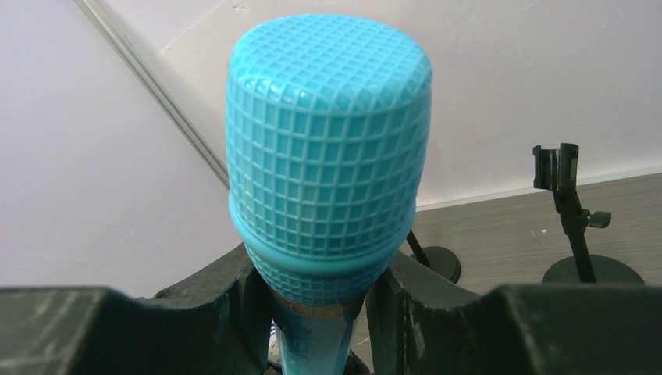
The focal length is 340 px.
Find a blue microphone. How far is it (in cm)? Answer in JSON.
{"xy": [329, 91], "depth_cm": 5.3}
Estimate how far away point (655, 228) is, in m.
0.469
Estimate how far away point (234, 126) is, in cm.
6.1
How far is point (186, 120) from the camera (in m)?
0.939
